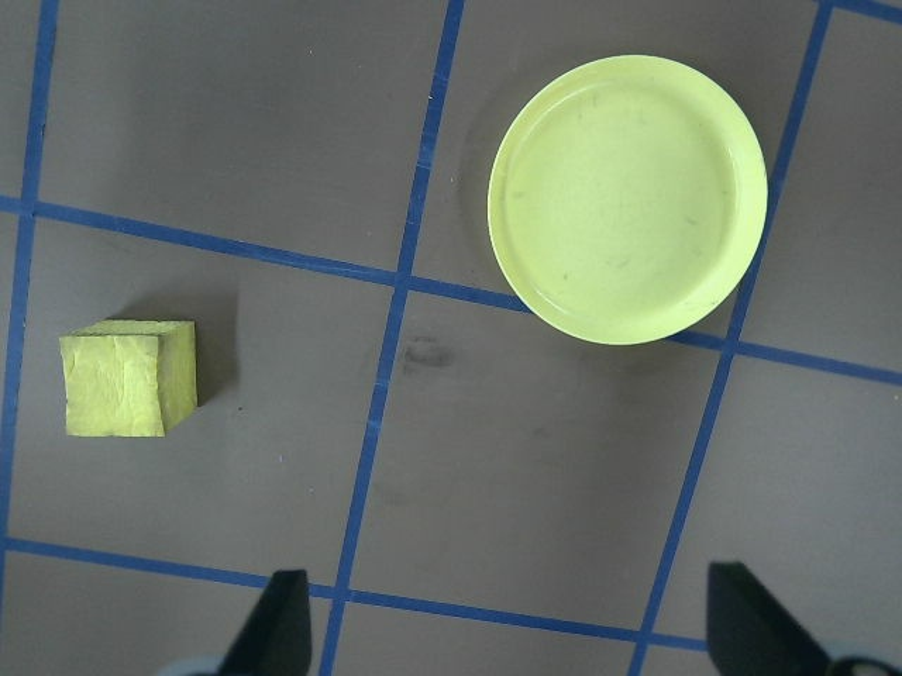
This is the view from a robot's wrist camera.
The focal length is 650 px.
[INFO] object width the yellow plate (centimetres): 18.5
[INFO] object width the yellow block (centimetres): 8.0
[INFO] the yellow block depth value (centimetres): 38.3
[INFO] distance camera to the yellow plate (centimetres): 43.5
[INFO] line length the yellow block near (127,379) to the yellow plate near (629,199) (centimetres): 33.4
